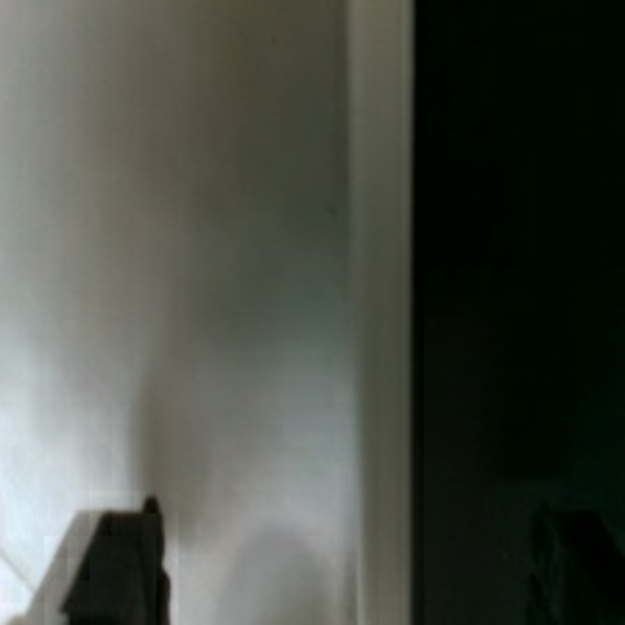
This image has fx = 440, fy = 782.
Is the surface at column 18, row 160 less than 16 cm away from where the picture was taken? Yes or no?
Yes.
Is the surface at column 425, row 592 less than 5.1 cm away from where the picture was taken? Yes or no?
No.
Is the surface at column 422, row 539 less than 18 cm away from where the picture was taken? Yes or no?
Yes.
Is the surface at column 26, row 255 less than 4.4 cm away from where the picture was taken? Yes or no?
No.
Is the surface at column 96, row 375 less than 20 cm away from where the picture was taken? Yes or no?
Yes.
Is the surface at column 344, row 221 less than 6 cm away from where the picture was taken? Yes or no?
No.
